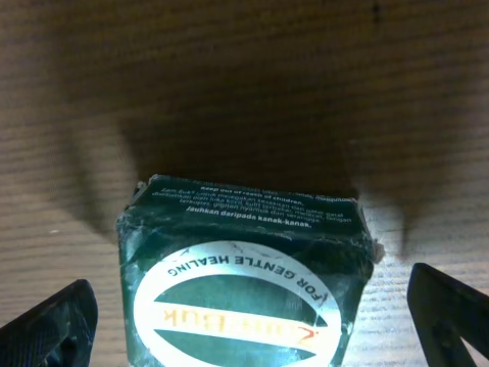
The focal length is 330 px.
lateral and vertical end effector move to the teal packet at [247, 259]	Right 0.1 cm, up 2.1 cm.
the teal packet at [247, 259] camera distance	8.0 cm.
